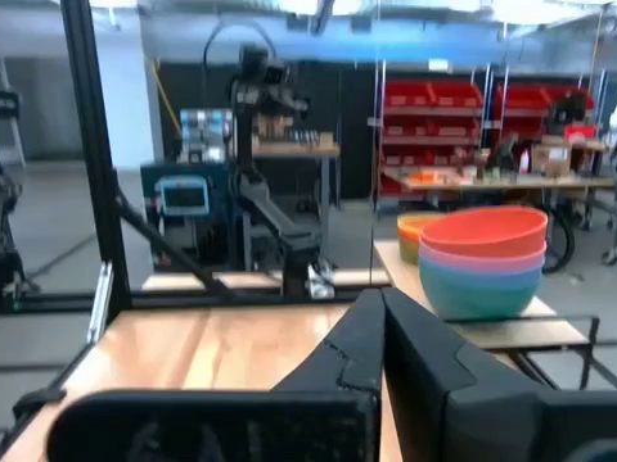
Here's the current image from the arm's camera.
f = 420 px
From the lens, the surface at <93, 344> is about 2.5 ft away.
Of the two, the surface at <278, 294> and the surface at <361, 113>, the farther is the surface at <361, 113>.
Out of the surface at <395, 444> and the surface at <482, 64>, closest to the camera is the surface at <395, 444>.
Along the camera's viewing axis, the surface at <399, 111> is 14.8 ft out.
From where the picture was taken, the surface at <608, 27> is about 15.5 ft away.
